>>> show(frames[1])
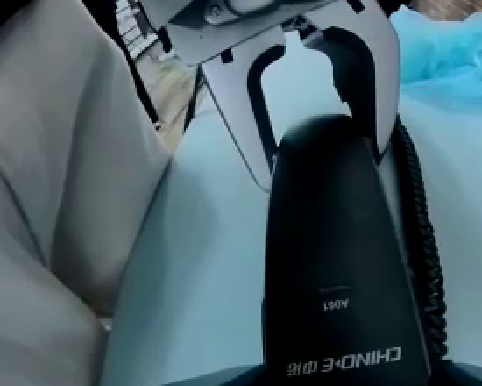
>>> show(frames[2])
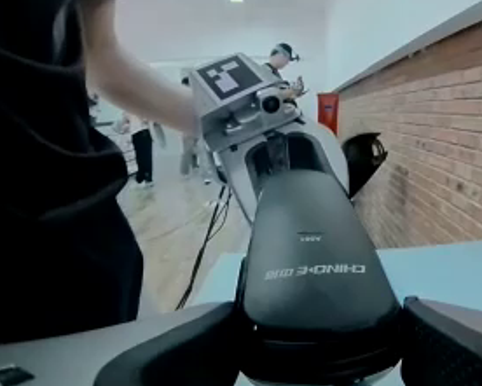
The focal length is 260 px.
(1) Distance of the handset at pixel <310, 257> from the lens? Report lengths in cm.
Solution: 10.6
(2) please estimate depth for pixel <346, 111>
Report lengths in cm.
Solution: 293.1
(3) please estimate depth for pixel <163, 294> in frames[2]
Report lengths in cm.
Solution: 196.4
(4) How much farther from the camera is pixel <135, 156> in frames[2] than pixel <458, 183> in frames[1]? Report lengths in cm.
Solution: 449.6
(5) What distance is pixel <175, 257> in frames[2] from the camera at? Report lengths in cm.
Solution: 245.3
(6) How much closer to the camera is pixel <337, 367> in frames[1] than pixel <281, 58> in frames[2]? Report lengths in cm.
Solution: 231.1
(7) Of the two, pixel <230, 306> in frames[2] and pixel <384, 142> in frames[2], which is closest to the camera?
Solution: pixel <230, 306> in frames[2]
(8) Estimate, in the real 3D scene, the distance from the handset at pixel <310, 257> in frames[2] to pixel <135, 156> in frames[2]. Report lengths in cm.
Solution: 493.9
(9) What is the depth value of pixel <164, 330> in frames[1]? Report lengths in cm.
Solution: 16.6
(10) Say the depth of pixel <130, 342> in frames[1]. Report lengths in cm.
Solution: 17.2
